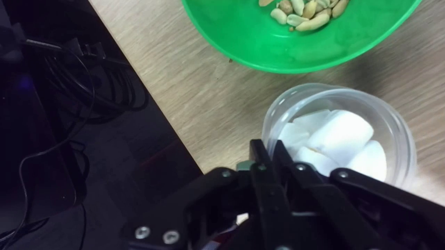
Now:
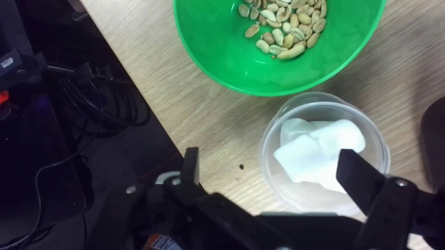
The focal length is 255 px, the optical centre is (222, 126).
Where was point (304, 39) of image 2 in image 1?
[329, 6]
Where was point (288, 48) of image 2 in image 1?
[310, 17]
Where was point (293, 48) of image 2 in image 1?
[316, 18]
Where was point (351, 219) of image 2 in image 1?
on the gripper
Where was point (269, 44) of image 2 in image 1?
[287, 13]
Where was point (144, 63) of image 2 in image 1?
[140, 38]
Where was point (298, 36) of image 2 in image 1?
[322, 4]
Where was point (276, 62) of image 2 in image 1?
[294, 35]
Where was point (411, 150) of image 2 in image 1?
out of view
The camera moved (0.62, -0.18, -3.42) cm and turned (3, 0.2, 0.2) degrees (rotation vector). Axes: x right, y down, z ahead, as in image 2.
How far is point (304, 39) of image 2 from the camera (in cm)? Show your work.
In image 1: (329, 6)
Lens distortion: small
Without the rotation = (329, 6) rotated by (-3, -0.2, -0.2) degrees = (325, 22)
Shift in x = 325 − 304 = 21 px
Pixels from centre = 325 − 222 = 103 px
Depth = (focal length × move right − pixels from centre × move ahead) ÷ shift = (255 × 0.62 − 103 × (-3.42)) ÷ 21 = (158.1 − (-352.26)) ÷ 21 = 510.36 ÷ 21 = 24.3 cm
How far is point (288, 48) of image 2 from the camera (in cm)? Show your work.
In image 1: (310, 17)
Lens distortion: small
Without the rotation = (310, 17) rotated by (-3, -0.2, -0.2) degrees = (307, 32)
Shift in x = 307 − 288 = 19 px
Pixels from centre = 307 − 222 = 85 px
Depth = (focal length × move right − pixels from centre × move ahead) ÷ shift = (255 × 0.62 − 85 × (-3.42)) ÷ 19 = (158.1 − (-290.7)) ÷ 19 = 448.8 ÷ 19 = 23.6 cm
